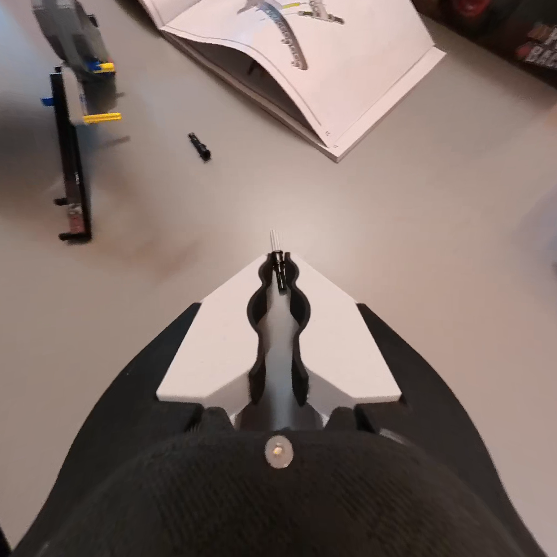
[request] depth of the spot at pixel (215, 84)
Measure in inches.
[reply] The camera is 7.8 in from the spot at pixel (215, 84).
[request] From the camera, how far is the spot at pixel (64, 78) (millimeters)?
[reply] Somewhere near 169 mm.
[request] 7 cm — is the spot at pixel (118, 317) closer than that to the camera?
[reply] no
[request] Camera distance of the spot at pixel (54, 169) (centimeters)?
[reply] Roughly 18.2 cm.
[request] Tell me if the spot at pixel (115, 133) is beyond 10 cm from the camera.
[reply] yes
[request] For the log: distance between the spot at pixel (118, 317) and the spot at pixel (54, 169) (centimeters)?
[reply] That's roughly 12.6 cm.
